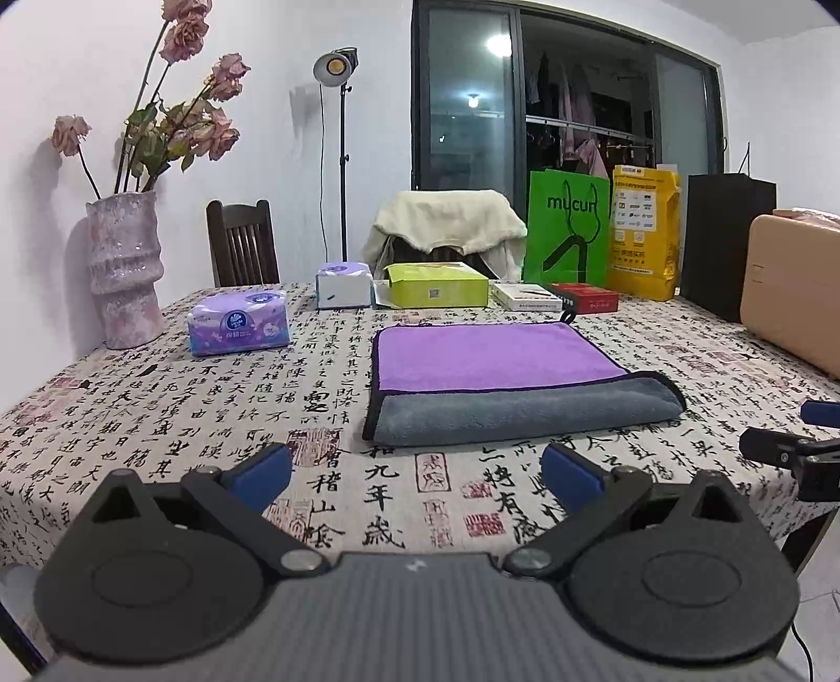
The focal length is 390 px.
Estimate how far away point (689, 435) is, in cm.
28.5
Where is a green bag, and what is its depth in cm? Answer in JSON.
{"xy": [569, 226], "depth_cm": 76.2}
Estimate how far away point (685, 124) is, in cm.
197.0
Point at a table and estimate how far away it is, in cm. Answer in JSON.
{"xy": [157, 419], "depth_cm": 31.2}
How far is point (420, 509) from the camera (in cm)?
22.8
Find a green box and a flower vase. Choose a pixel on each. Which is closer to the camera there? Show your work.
Green box: at (435, 283), depth ~ 66.4 cm
Flower vase: at (124, 266), depth ~ 44.9 cm
Comparison: 44.9 < 66.4
Answer: flower vase
